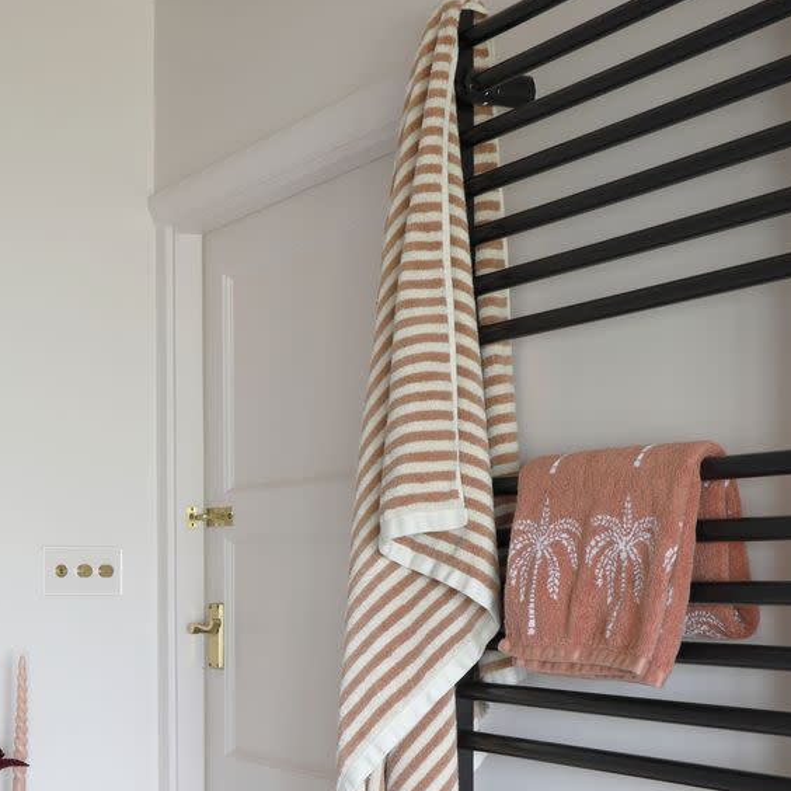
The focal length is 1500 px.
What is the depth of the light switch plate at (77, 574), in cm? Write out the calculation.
Opposite edges: (42, 572), (122, 570)
Actual span ≈ 14.7 cm
Apparent span = √((122 − 42)² + (572 − 570)²) = 80 px
Distance from the camera = focal length × actual span ÷ apparent span = 1500 × 14.7 ÷ 80 = 275.6 cm
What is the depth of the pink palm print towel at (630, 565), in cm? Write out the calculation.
Opposite edges: (503, 608), (758, 610)
Actual span ≈ 26.2 cm
Apparent span = √((758 − 503)² + (610 − 608)²) = 255 px
Distance from the camera = focal length × actual span ÷ apparent span = 1500 × 26.2 ÷ 255 = 154.1 cm
